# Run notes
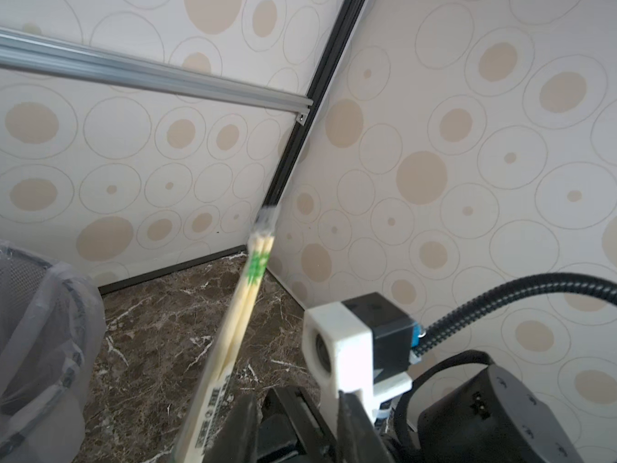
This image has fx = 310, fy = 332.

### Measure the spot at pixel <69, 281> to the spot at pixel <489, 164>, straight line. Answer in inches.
approx. 26.7 inches

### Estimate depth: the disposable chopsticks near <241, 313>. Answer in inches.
approx. 4.6 inches

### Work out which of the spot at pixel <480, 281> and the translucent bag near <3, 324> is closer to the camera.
the translucent bag near <3, 324>

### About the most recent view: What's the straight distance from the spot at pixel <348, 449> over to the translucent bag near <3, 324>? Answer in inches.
approx. 17.6 inches

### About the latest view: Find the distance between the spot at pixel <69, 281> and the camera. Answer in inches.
approx. 12.3 inches

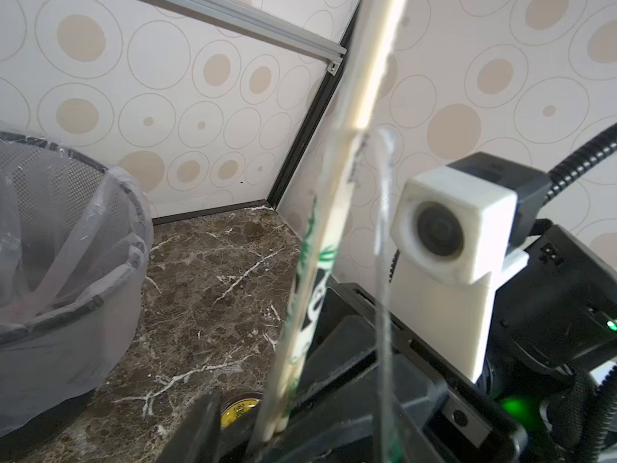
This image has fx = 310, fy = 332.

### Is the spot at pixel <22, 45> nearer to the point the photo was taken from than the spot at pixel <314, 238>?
no

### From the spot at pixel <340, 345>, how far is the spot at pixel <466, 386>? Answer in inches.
approx. 2.2 inches

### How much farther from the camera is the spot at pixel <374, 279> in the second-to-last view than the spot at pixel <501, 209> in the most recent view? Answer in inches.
26.8 inches

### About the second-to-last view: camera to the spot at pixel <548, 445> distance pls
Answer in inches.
approx. 6.6 inches

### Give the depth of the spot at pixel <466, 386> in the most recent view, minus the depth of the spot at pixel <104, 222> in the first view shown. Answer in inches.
-17.4 inches

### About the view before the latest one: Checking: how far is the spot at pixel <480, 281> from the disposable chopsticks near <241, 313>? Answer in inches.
approx. 25.4 inches

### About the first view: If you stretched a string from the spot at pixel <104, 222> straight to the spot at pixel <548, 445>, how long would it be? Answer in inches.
approx. 26.5 inches

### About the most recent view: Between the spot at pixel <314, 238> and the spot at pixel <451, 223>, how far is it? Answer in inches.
approx. 2.3 inches

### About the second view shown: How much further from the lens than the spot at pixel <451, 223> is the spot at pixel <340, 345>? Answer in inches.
approx. 1.1 inches

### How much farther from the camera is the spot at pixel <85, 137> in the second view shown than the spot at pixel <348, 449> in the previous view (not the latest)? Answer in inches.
16.9 inches

